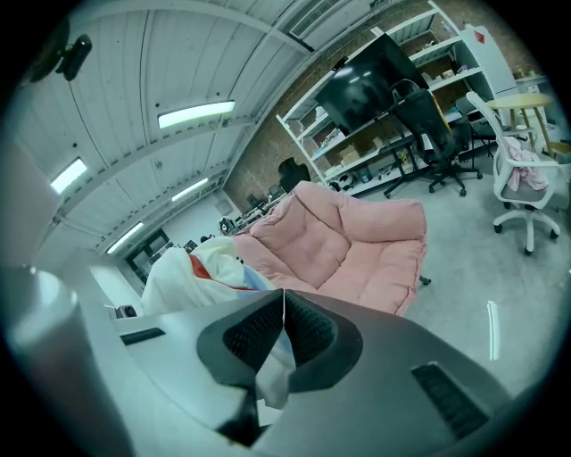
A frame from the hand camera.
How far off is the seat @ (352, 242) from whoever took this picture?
about 70 centimetres
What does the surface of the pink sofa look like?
Padded, with seams and creases
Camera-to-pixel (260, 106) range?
about 254 centimetres
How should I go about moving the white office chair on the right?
Hold it by the backrest and roll it slowly on its wheels, keeping the cloth on it clear of them.
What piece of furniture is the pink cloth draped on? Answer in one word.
Chair
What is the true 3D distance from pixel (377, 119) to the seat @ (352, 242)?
about 173 centimetres
